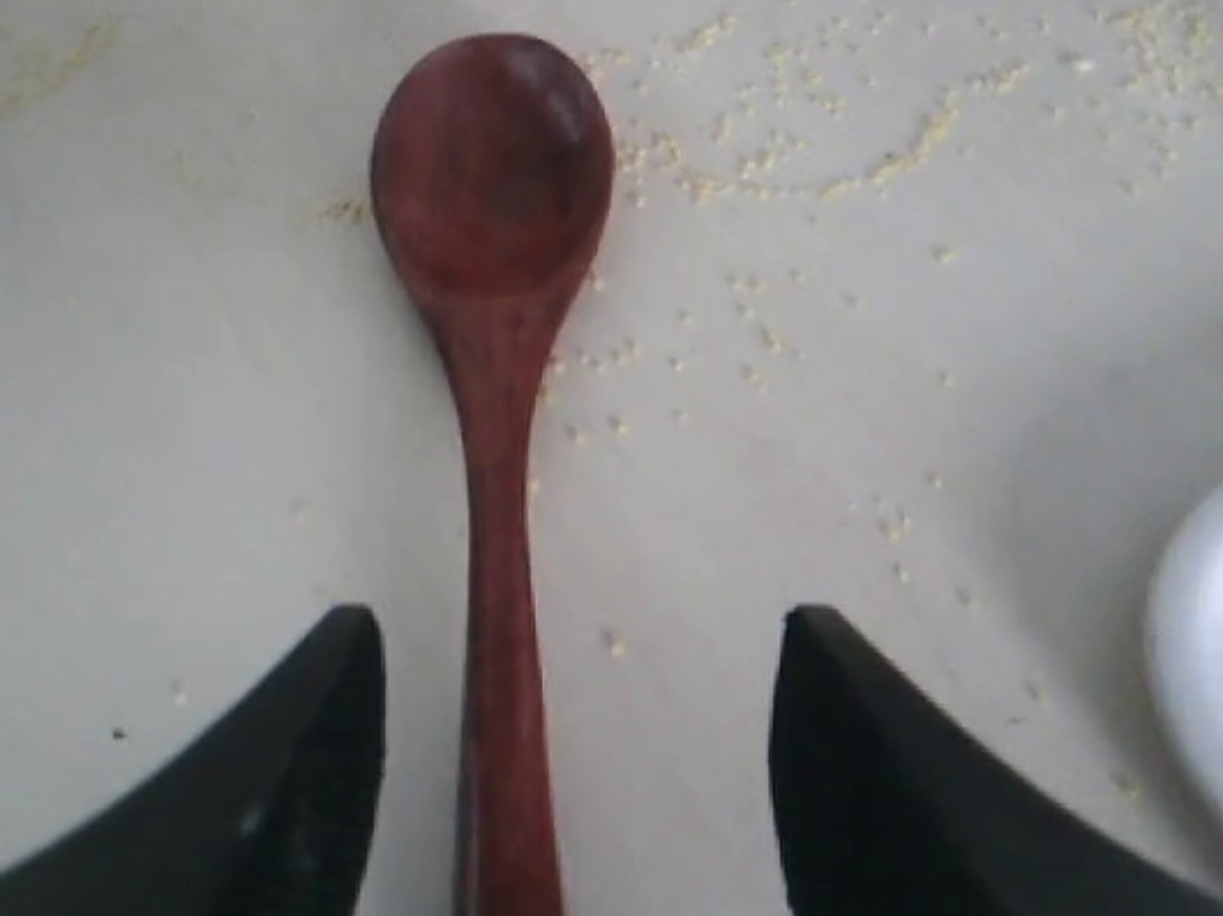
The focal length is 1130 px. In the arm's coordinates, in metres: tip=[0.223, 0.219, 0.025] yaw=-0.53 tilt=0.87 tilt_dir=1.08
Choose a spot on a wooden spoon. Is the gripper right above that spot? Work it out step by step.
Wooden spoon: at (492, 148)
Going straight down, the gripper lands at: (589, 760)
Gap right in the picture ≈ -0.017 m
Gap up in the picture ≈ 0.099 m
Picture right, in the arm's axes = (cos(yaw), sin(yaw)) = (cos(-0.53), sin(-0.53)) = (0.863, -0.506)
Picture up, in the arm's axes = (-sin(yaw), cos(yaw)) = (0.506, 0.863)
Move = gap right × picture right + gap up × picture up = -0.017 × (0.863, -0.506) + 0.099 × (0.506, 0.863) = (0.035, 0.094) m
Goal = tip + move = (0.223, 0.219) + (0.035, 0.094) = (0.258, 0.313) m
Distance to move = √(0.035² + 0.094²) = 0.100 m
Lined up (within 0.02 m)? 0.100 ≥ 0.02, so no
